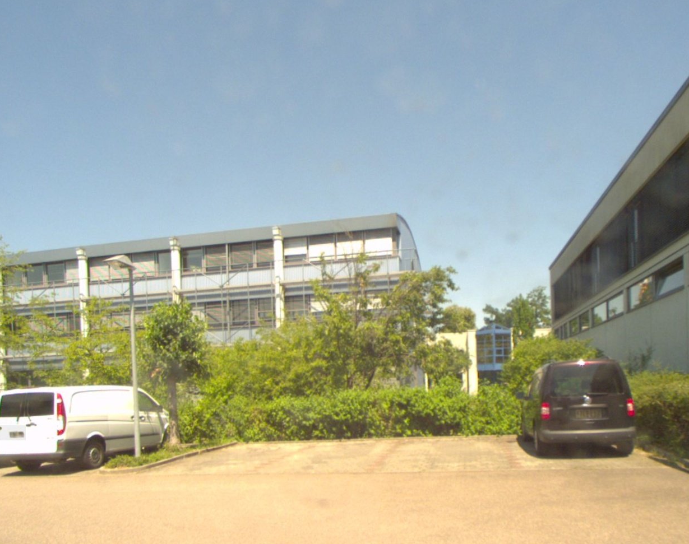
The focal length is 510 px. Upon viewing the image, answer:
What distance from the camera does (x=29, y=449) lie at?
33.1ft

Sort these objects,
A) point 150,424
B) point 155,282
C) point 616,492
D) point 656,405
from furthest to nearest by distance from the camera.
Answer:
point 155,282 → point 150,424 → point 656,405 → point 616,492

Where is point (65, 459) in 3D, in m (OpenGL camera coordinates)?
(-5.83, -3.84, -10.10)

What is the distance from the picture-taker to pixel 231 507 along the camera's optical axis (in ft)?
23.1

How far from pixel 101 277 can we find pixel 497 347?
5333cm

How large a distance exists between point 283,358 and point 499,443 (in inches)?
276

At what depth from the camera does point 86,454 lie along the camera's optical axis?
10.6 metres

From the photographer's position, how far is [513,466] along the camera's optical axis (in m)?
9.21

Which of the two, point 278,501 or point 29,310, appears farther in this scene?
point 29,310

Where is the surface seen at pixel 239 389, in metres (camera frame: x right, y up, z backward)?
(-3.56, -3.94, -16.87)

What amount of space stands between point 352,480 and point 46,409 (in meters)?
6.60

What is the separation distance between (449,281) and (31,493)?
12.7 m

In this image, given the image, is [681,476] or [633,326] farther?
[633,326]

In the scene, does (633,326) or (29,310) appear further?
(29,310)

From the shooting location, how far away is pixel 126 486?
919cm

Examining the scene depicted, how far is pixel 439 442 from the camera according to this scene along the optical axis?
13.1 metres

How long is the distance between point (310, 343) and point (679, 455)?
10195mm

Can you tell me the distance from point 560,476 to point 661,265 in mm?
11083

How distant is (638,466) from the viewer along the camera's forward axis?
8525mm

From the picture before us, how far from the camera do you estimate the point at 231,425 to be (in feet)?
50.3

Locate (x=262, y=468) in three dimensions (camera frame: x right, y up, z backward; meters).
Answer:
(-1.77, -4.16, -10.30)

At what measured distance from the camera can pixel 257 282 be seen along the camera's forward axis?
28.1 meters

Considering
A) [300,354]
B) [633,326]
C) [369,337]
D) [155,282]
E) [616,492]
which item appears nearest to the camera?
[616,492]
